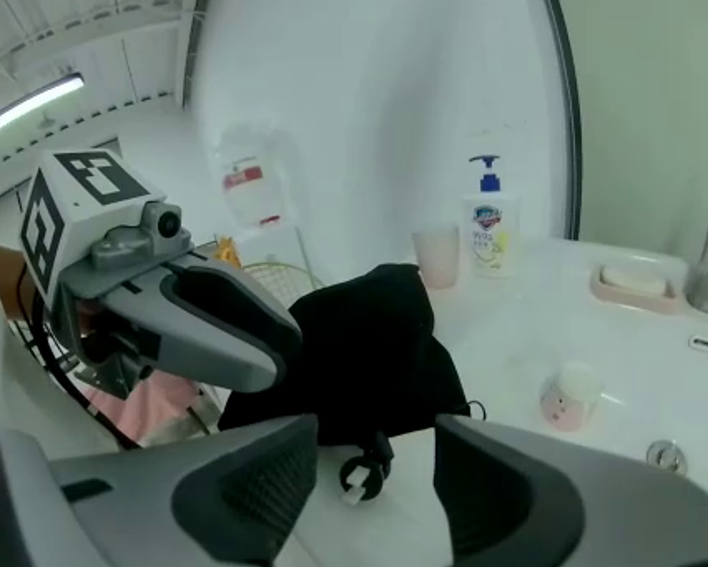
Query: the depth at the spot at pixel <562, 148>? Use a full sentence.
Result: The spot at pixel <562, 148> lies at roughly 348 mm from the camera.
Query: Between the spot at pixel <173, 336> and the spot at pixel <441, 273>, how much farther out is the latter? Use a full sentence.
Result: The depth gap between the spot at pixel <173, 336> and the farther spot at pixel <441, 273> is 291 mm.
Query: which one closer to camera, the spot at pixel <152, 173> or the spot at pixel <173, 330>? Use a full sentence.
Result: Looking at the spot at pixel <152, 173> and the spot at pixel <173, 330>, the camera sits closer to the spot at pixel <173, 330>.
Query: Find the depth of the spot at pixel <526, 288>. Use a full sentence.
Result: The range from the camera to the spot at pixel <526, 288> is 349 mm.
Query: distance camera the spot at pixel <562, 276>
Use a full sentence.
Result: From where the picture was taken, the spot at pixel <562, 276> is about 320 mm away.
